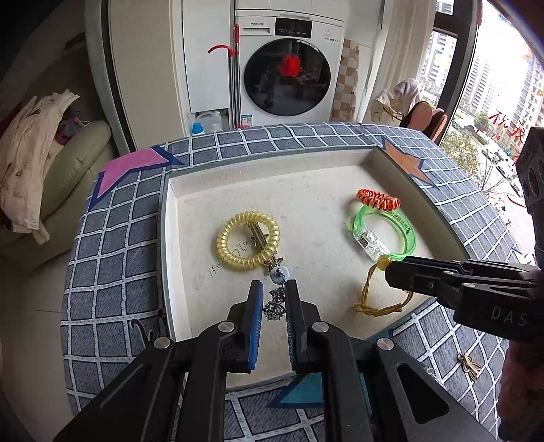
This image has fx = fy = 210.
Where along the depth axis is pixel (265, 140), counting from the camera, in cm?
31.5 cm
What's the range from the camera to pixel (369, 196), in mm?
209 mm
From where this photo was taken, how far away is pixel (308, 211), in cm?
22.3 cm
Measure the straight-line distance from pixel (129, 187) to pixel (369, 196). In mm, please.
317 mm
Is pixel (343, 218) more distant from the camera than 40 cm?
no
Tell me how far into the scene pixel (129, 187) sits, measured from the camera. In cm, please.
24.6 cm
